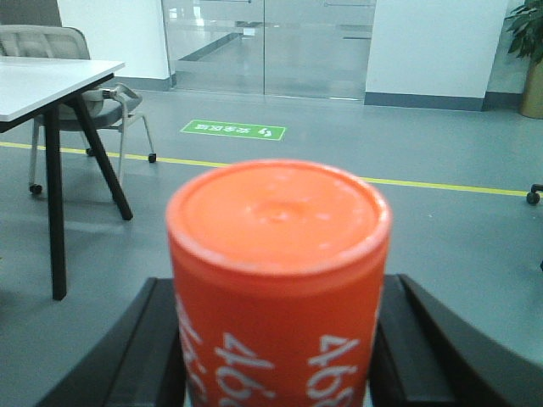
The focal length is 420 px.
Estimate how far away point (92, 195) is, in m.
2.284
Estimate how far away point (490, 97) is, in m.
3.593
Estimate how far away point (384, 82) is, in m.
3.582
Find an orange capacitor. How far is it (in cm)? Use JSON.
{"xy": [278, 280], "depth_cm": 6.9}
